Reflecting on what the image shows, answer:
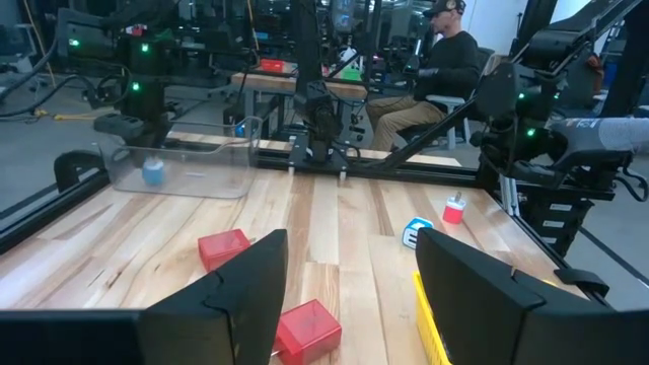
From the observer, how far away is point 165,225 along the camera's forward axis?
47.9 centimetres

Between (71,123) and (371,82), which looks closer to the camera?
(371,82)

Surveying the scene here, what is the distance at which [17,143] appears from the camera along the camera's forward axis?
303.2 cm

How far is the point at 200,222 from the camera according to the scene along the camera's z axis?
496mm

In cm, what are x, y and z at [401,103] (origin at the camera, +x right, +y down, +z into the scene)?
(56.6, -62.6, 249.6)

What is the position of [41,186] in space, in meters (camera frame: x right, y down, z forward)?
(-2.100, -0.001, 2.385)

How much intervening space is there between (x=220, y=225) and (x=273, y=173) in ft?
0.711

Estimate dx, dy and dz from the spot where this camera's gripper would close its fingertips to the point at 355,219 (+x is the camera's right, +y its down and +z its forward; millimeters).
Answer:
(38, 36, 437)

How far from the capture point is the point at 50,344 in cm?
3.5

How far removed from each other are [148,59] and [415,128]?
7.218 ft

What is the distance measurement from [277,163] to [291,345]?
18.38 inches

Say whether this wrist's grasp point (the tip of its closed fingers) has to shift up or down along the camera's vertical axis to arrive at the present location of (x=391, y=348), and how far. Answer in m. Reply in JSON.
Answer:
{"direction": "down", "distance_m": 0.142}

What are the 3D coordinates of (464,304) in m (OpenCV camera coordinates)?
(0.032, 0.028, 0.076)

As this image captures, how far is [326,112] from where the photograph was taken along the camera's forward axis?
0.638 meters

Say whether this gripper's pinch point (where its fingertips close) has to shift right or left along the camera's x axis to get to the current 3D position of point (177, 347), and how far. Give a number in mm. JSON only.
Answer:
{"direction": "left", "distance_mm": 29}

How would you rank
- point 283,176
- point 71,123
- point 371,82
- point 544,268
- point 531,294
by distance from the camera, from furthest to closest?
1. point 71,123
2. point 371,82
3. point 283,176
4. point 544,268
5. point 531,294

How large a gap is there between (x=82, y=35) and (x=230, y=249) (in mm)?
361

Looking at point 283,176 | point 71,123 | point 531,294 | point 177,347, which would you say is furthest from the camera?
point 71,123

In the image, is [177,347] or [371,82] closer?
[177,347]

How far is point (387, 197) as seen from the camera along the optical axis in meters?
0.635

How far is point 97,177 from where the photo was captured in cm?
56.3

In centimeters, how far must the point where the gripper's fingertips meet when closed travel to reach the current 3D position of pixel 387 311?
29.3

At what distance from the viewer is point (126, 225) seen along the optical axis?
0.470 m

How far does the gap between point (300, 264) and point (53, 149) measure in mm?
3602

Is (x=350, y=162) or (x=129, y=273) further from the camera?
(x=350, y=162)

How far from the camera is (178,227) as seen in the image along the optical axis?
0.477 m

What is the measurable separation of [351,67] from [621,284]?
212.0 cm
